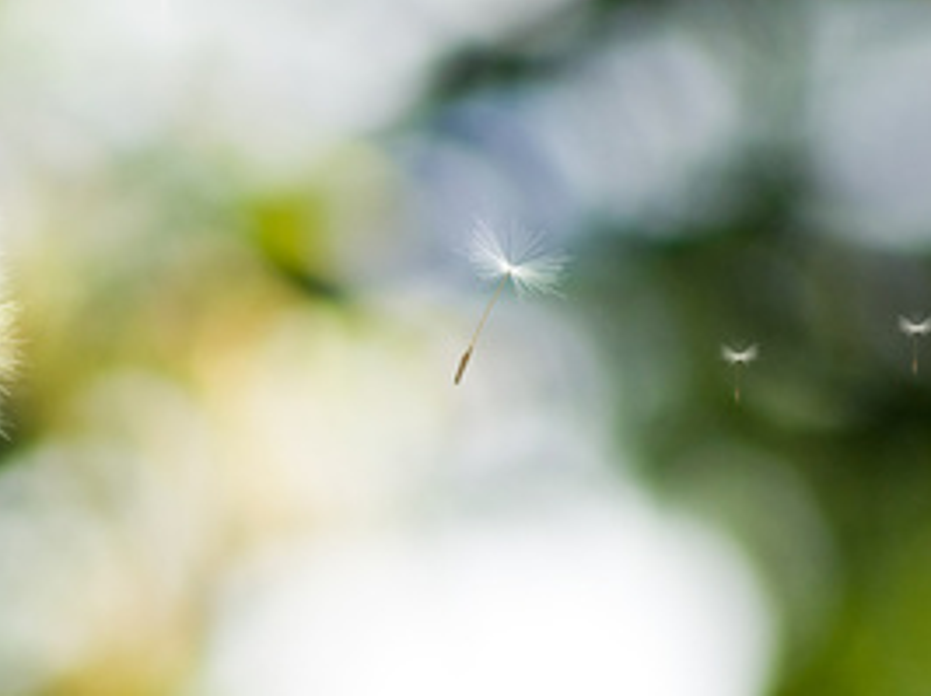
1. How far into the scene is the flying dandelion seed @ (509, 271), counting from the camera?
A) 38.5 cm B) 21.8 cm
B) 21.8 cm
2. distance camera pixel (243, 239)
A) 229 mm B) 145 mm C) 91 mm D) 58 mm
A) 229 mm
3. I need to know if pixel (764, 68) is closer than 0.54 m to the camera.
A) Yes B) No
A) Yes
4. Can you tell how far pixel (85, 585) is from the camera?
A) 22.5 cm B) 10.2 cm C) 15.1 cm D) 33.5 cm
A) 22.5 cm
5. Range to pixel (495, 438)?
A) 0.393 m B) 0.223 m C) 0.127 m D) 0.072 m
B) 0.223 m
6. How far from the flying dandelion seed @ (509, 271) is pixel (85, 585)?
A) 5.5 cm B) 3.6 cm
A) 5.5 cm
